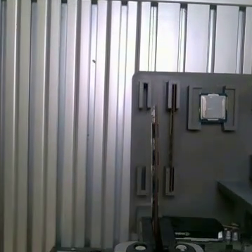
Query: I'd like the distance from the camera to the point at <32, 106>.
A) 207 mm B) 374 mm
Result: B)
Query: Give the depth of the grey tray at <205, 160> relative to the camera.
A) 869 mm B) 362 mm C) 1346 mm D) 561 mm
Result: B)
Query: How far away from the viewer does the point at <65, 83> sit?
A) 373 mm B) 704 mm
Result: A)
